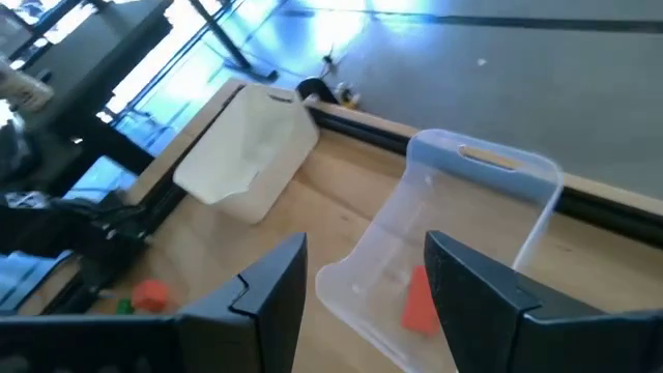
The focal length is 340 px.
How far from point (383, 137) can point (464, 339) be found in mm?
400

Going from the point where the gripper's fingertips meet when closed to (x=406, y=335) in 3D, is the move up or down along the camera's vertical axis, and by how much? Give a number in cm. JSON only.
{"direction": "down", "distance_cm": 12.5}

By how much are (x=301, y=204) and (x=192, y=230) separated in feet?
0.68

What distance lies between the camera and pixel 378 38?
222.0 cm

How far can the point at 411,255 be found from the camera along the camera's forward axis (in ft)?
1.21

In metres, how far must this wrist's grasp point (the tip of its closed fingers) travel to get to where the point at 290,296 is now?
0.04

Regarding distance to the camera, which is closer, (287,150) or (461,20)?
(287,150)

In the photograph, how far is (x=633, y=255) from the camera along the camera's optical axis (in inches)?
11.10

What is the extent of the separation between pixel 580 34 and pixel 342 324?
1.84 meters

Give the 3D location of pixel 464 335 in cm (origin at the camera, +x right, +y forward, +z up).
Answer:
(3.1, 8.0, -3.5)

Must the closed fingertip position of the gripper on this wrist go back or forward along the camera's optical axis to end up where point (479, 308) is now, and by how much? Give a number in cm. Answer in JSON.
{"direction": "back", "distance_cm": 3.6}

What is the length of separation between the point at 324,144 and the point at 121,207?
37.1 centimetres

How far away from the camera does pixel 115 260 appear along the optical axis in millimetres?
555

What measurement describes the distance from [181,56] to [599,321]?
372.3cm

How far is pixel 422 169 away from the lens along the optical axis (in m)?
0.41

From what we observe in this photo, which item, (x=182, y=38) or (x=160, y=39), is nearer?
(x=160, y=39)

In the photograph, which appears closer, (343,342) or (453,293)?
(453,293)

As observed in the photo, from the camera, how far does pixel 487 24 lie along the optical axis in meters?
1.85

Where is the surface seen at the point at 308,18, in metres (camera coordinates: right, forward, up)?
(-0.239, 2.793, 1.411)

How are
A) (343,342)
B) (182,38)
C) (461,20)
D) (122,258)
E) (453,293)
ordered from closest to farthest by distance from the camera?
(453,293) < (343,342) < (122,258) < (461,20) < (182,38)

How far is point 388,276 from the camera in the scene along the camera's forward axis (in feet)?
1.20

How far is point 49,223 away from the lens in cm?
46.6

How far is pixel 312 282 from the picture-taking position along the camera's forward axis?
40.5 cm

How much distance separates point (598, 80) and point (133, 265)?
1744mm

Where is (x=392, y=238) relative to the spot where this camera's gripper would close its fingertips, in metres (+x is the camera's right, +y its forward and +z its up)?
(0.053, 0.279, -0.041)

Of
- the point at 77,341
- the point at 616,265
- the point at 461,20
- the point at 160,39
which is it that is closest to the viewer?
the point at 77,341

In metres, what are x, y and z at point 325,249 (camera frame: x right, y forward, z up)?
(-0.014, 0.422, -0.077)
